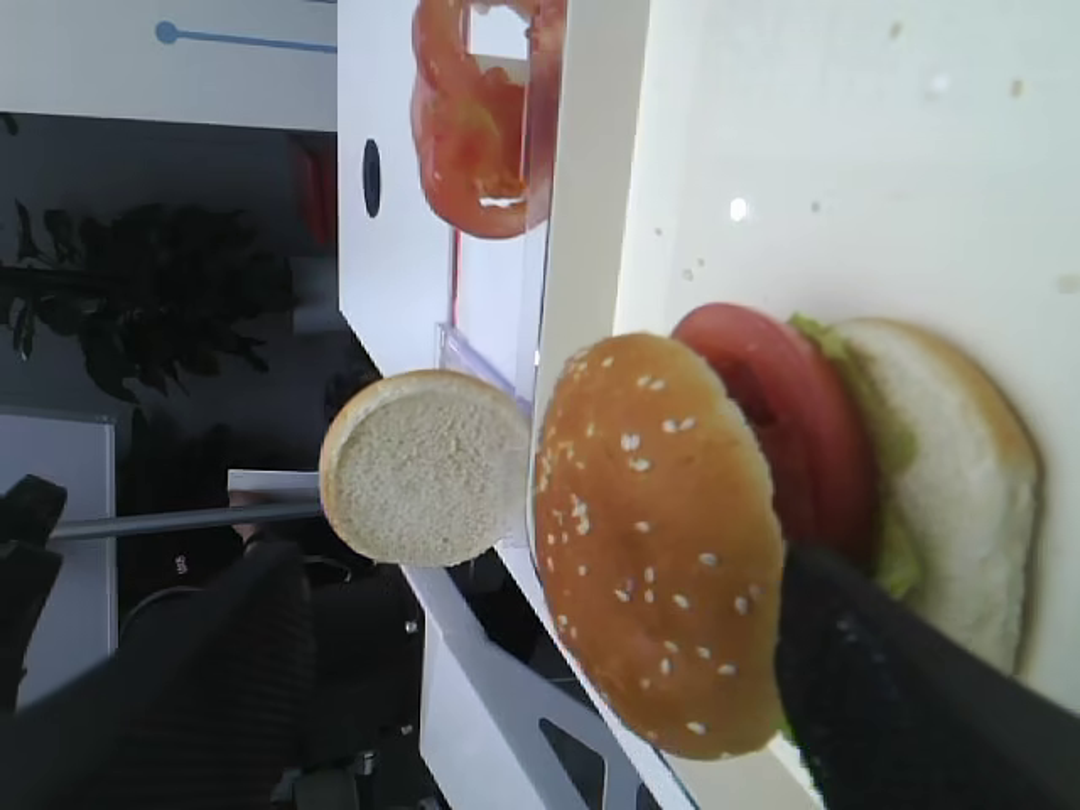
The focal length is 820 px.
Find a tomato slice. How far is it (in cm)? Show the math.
Position in the image: (777, 422)
Opposite edges: (724, 302), (870, 559)
Span in the image = sqrt((870 - 724)^2 + (559 - 302)^2) = 296 px
Actual span ≈ 5.9 cm
Depth = focal length * actual span / span in the image = 820 * 5.9 / 296 = 16.3 cm
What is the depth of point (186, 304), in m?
2.96
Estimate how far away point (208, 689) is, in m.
0.09
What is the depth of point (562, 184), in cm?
27.0
